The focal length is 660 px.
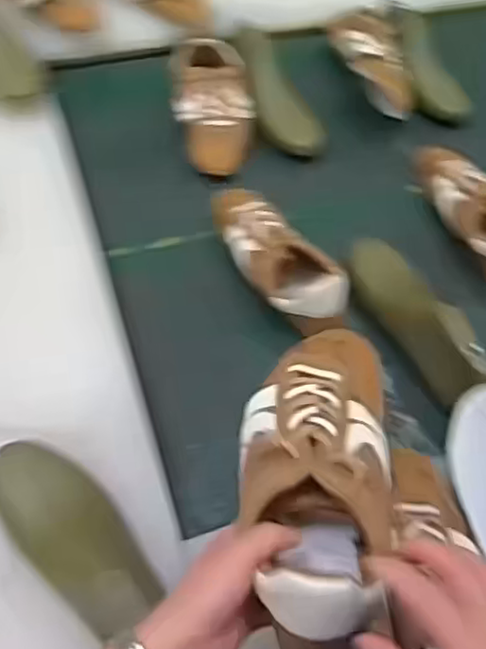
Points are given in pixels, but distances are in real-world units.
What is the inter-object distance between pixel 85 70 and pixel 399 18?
0.539 m

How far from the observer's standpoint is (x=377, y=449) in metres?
0.471

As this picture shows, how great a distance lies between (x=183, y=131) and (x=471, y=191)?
443mm

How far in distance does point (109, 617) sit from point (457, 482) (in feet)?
1.166

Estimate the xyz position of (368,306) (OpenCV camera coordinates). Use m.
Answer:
(0.158, -0.022, 0.815)

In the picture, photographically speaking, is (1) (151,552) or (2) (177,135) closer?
(1) (151,552)

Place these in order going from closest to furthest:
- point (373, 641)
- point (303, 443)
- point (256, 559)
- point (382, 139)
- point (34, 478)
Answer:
point (373, 641) → point (256, 559) → point (303, 443) → point (34, 478) → point (382, 139)

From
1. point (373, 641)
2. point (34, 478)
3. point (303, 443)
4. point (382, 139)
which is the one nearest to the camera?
point (373, 641)

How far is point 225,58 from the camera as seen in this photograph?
1.069 metres

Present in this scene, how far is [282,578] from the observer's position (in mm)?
388

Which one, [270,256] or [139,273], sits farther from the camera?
[139,273]

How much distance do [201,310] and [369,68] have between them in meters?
0.480

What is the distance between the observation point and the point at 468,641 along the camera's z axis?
0.324 metres

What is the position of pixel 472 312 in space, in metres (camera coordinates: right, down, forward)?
(0.312, -0.016, 0.875)

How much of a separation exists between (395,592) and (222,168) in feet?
2.456

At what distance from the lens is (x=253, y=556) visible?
0.402 meters

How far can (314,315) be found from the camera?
30.91 inches

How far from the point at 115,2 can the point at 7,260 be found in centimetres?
53.5

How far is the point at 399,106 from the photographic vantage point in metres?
1.046

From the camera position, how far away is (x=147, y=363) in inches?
39.03

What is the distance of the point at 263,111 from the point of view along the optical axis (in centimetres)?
102.8

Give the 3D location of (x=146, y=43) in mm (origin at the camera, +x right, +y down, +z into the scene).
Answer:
(-157, -459, 1096)

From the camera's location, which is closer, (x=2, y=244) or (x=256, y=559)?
(x=256, y=559)
